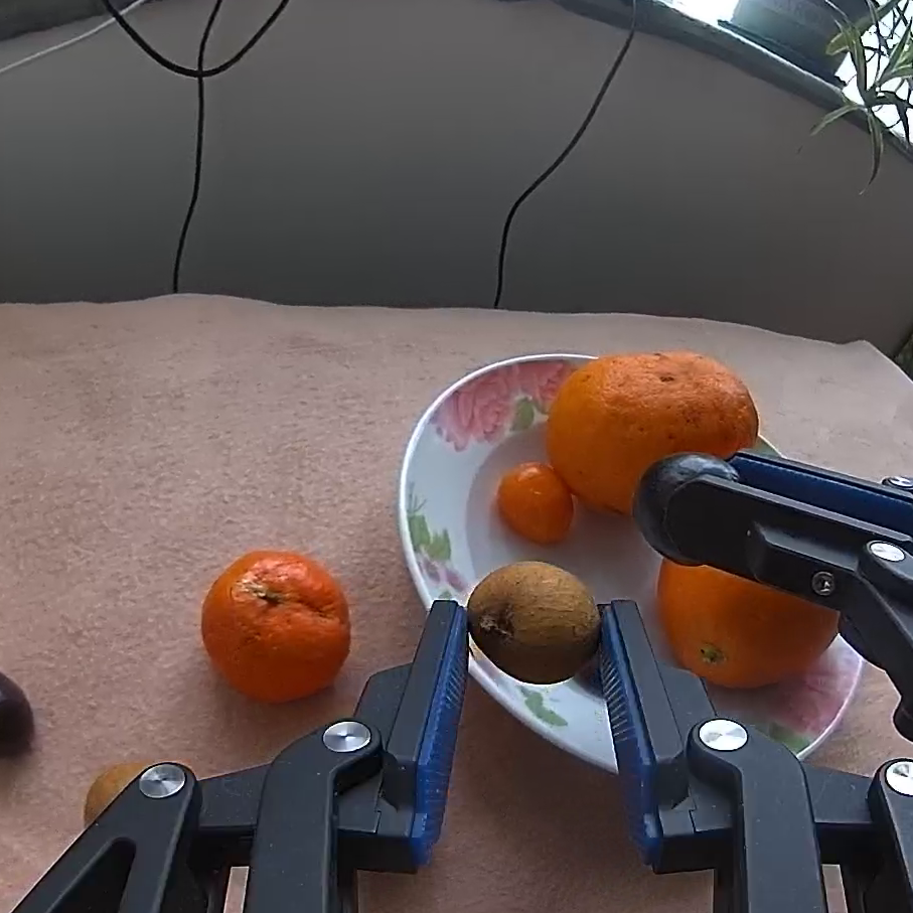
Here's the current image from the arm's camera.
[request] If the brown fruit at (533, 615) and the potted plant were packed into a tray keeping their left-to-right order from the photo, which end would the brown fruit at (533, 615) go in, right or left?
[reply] left
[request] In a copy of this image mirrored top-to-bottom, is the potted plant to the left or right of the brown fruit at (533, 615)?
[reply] right
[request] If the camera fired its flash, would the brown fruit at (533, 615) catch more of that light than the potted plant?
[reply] yes
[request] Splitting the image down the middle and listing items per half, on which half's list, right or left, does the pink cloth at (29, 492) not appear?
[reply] right
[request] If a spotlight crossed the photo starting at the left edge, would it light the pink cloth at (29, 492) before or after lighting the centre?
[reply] before
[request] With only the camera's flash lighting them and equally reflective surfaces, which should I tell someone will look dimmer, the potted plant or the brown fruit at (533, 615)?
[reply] the potted plant
